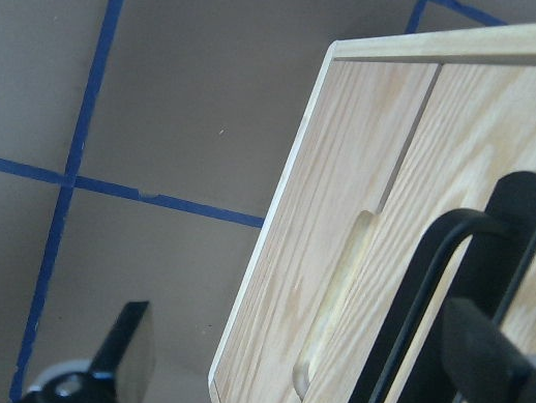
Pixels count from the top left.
Measured from the fingertips, the long black metal bar handle at pixel (500, 225) is 0.089 meters away.
